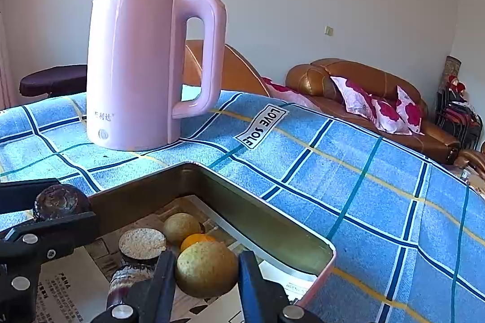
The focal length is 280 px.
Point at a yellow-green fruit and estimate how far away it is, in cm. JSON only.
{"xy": [207, 270], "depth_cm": 10.5}
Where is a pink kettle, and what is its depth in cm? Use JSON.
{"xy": [137, 35], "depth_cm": 28.2}
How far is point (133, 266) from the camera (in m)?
0.16
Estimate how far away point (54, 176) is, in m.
0.27
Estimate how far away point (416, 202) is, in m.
0.26
